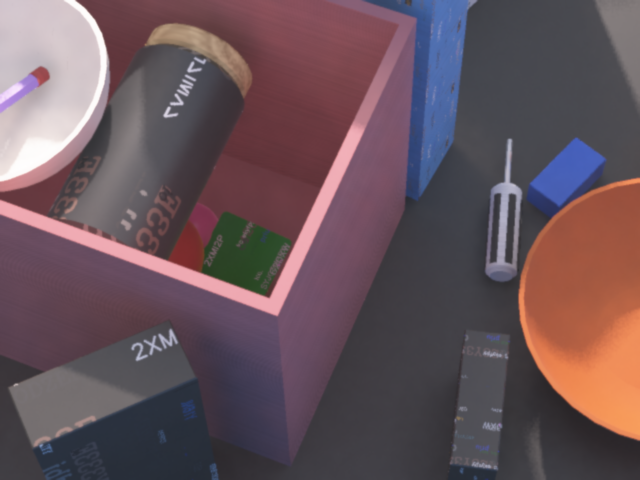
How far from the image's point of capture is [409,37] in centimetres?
91.2

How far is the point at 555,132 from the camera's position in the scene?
113.4 centimetres

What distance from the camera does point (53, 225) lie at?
853mm

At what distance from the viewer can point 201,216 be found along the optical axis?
1.06 metres

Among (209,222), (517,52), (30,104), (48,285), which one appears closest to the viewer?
(48,285)

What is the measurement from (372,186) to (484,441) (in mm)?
164

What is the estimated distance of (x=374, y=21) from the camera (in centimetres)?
91.8

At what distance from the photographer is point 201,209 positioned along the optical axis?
106.2cm

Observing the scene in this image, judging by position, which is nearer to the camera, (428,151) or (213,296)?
(213,296)

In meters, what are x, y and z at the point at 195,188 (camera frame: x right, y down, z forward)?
(-0.072, -0.030, 0.939)

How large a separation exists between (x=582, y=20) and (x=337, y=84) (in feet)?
0.88

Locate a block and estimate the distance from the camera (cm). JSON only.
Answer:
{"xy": [566, 178], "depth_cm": 109.2}

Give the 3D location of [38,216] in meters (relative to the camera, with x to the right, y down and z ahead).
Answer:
(-0.149, -0.012, 0.856)

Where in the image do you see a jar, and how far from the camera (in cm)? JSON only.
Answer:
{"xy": [157, 141], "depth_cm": 92.2}

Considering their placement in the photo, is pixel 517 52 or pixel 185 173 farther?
pixel 517 52

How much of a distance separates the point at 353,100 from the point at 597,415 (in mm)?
246

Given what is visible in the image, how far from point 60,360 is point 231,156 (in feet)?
0.65

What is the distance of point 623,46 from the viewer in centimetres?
116.8

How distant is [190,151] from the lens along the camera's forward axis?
932 millimetres
